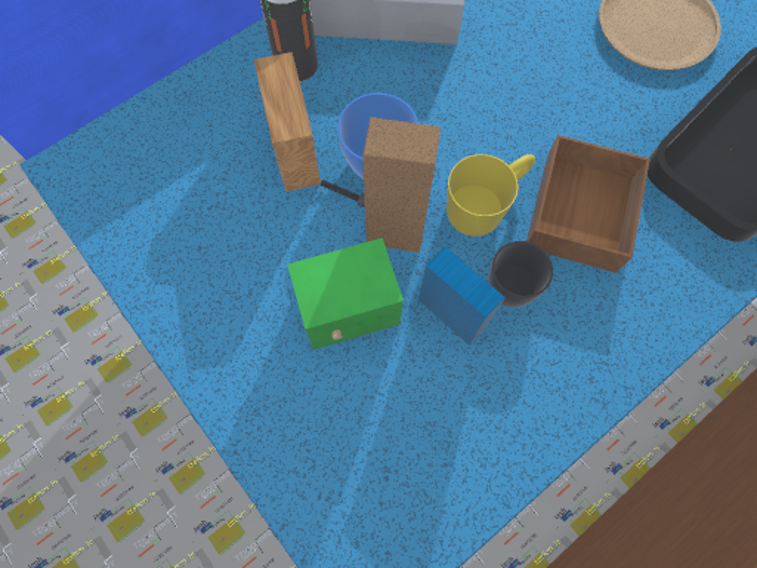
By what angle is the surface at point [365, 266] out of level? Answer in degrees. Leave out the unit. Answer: 0
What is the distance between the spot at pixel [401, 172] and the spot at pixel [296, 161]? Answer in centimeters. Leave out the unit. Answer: 17
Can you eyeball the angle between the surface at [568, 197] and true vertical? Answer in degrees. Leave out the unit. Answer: 90
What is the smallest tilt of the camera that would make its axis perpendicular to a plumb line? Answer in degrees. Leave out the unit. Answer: 70
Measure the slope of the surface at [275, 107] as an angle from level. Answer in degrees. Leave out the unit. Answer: 0
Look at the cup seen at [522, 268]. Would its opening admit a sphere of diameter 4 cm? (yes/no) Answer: Yes.
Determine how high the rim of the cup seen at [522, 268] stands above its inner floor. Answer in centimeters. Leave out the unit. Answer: 5
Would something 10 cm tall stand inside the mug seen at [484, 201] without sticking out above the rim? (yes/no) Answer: No.
